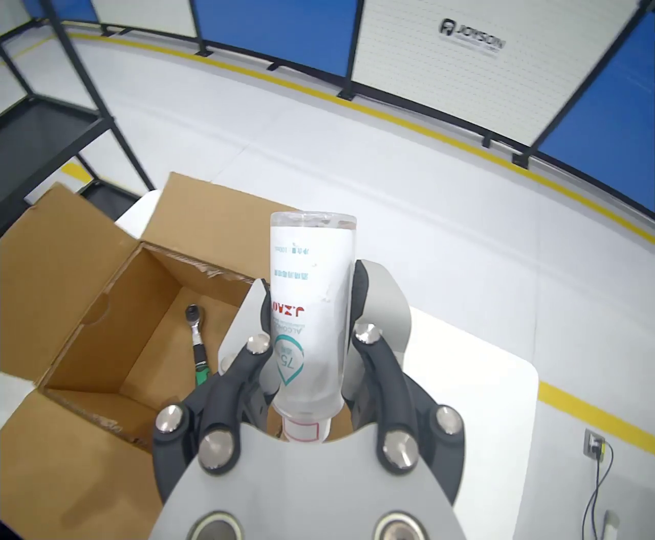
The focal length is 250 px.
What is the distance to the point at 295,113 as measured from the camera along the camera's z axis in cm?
180.9

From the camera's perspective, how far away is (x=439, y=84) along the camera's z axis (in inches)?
67.47

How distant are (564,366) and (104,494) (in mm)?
1700

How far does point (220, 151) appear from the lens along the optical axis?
5.016 ft

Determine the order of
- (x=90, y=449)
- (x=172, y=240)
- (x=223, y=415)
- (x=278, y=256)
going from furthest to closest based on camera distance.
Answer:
1. (x=172, y=240)
2. (x=90, y=449)
3. (x=278, y=256)
4. (x=223, y=415)

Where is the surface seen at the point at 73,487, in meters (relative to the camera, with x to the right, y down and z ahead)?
(-0.248, 0.221, 0.223)

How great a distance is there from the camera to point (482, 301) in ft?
4.102

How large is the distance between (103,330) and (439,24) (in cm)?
225.3

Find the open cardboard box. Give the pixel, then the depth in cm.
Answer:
(77,266), 30.3 cm

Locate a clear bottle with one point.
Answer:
[312, 255]

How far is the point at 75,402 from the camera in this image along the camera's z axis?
0.968 feet

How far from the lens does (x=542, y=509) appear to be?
0.852 metres

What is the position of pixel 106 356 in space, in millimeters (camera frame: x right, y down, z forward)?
(-317, 132, 360)

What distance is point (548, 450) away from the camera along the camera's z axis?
95.6cm

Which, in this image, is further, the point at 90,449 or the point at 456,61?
the point at 456,61

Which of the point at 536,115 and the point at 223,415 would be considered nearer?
the point at 223,415

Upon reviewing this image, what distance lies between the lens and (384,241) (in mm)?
1360

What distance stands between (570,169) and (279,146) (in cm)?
214.5

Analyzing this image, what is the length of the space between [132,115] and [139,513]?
2172mm
